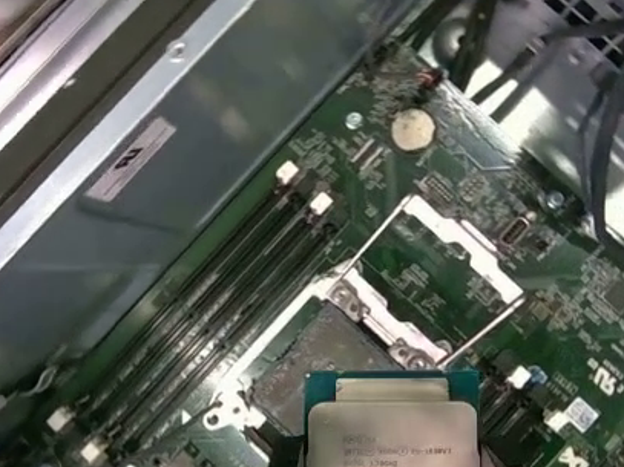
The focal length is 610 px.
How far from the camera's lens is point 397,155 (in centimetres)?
28.4

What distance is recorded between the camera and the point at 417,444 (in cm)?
15.1

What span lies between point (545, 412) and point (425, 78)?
156mm

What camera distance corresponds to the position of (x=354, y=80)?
288mm

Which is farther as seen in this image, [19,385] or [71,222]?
[19,385]

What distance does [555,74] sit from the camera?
0.964 ft

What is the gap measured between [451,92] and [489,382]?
0.444ft

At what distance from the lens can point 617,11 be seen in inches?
9.89

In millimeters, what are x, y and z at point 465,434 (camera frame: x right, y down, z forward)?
(39, 51, 151)

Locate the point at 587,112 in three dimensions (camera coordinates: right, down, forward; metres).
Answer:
(0.136, -0.060, 0.289)

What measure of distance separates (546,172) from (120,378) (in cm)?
21.9

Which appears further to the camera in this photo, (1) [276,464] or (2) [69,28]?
(2) [69,28]

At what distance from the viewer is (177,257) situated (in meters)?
0.292

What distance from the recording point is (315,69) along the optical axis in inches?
9.84

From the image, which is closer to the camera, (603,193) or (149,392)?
(603,193)

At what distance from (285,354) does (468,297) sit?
0.087 metres

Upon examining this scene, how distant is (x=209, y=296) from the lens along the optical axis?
283 mm
